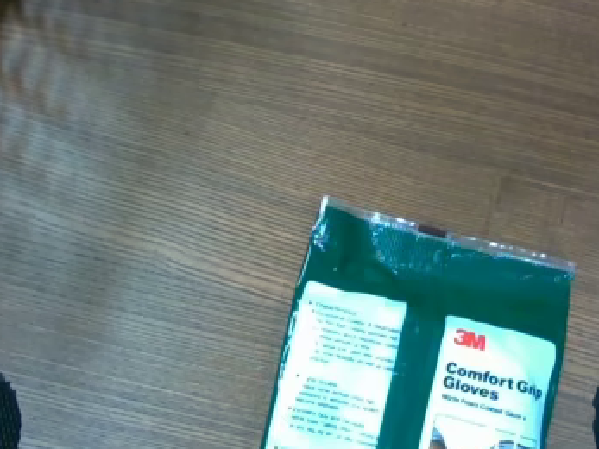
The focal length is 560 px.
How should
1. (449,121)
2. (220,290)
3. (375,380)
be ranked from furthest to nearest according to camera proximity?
(449,121) > (220,290) > (375,380)

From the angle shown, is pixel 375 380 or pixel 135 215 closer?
pixel 375 380

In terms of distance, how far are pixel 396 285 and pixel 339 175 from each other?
0.219 ft

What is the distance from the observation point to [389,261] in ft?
0.945

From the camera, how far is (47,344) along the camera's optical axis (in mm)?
283

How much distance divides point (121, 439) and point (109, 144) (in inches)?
5.96

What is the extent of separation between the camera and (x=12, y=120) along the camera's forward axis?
1.006 ft

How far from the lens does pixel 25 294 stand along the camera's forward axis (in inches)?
11.34

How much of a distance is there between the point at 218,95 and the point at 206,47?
0.031m

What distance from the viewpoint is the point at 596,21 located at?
0.326 meters

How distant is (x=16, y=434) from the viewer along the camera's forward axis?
9.6cm

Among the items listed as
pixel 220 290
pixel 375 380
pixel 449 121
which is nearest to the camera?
pixel 375 380

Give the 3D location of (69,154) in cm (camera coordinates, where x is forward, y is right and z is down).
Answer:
(30.3, -12.4, -3.8)

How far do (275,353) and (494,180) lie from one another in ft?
0.491

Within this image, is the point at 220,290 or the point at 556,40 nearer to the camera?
the point at 220,290

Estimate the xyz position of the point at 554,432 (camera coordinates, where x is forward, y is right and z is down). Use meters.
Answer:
(0.278, 0.127, 0.104)

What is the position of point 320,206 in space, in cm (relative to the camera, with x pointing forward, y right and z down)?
(29.9, 1.1, -1.0)

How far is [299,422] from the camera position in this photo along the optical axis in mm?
265

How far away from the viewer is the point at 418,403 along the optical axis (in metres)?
0.267

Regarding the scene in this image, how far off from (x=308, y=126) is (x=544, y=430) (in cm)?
19.4

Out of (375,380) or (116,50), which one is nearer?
(375,380)

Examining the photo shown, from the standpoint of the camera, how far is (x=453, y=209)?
301 mm

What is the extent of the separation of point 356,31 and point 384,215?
110 millimetres
